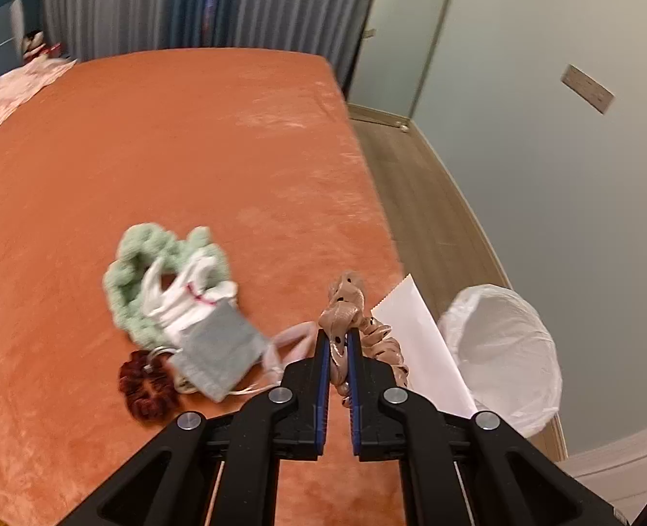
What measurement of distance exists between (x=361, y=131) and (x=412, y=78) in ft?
1.921

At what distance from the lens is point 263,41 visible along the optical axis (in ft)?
4.749

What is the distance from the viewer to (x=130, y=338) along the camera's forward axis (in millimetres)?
308

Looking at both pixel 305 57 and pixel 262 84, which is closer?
pixel 262 84

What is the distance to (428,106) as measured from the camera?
169.5 cm

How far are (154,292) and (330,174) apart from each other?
1.337 feet

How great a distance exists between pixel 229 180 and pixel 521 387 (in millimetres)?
658

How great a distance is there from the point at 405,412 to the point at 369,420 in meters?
0.011

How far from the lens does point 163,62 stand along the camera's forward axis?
89.1 cm

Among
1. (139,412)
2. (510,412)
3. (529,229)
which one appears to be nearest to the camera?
(139,412)

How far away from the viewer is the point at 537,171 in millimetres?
934

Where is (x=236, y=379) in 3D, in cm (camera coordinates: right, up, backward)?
(-9.2, -12.0, -28.5)

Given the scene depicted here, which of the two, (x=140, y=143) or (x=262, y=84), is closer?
(x=140, y=143)

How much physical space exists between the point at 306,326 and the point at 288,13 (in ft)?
6.114

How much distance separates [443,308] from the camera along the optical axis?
41.55 inches

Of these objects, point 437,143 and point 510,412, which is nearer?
point 510,412

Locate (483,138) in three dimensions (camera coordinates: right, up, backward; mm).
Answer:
(786, 621, -1237)

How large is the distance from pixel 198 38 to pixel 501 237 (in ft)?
6.642

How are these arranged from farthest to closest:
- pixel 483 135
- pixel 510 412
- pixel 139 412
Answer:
pixel 483 135 → pixel 510 412 → pixel 139 412

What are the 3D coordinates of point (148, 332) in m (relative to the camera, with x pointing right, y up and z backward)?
(-0.199, -0.079, -0.290)

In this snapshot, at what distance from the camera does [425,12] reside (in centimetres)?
135.0

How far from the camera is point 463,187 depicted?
1.423 metres

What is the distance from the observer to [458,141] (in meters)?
1.437
